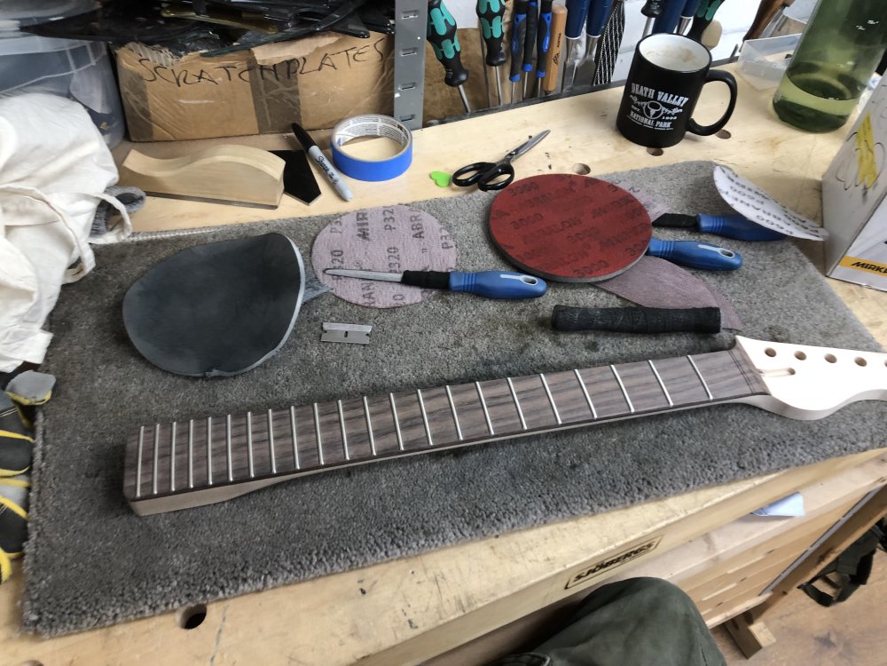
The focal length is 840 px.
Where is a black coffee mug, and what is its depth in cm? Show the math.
Location: (668, 91)
Edges: (639, 144), (694, 42)
Span in the image = √((694 − 639)² + (144 − 42)²) = 116 px
Actual span ≈ 12.6 cm
Depth = focal length × actual span ÷ span in the image = 840 × 12.6 ÷ 116 = 91.2 cm
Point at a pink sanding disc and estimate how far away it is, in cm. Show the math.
Location: (382, 254)
Edges: (311, 261), (455, 245)
Span in the image = √((455 − 311)² + (261 − 245)²) = 145 px
Actual span ≈ 13.9 cm
Depth = focal length × actual span ÷ span in the image = 840 × 13.9 ÷ 145 = 80.5 cm
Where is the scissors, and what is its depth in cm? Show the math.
Location: (494, 169)
Edges: (459, 186), (550, 130)
Span in the image = √((550 − 459)² + (186 − 130)²) = 107 px
Actual span ≈ 11.2 cm
Depth = focal length × actual span ÷ span in the image = 840 × 11.2 ÷ 107 = 87.9 cm
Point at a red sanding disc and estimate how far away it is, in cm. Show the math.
Location: (569, 227)
Edges: (490, 218), (651, 236)
Span in the image = √((651 − 490)² + (236 − 218)²) = 162 px
Actual span ≈ 15.9 cm
Depth = focal length × actual span ÷ span in the image = 840 × 15.9 ÷ 162 = 82.4 cm
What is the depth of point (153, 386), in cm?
70.0
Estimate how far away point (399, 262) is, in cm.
79.9
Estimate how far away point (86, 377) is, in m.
0.70
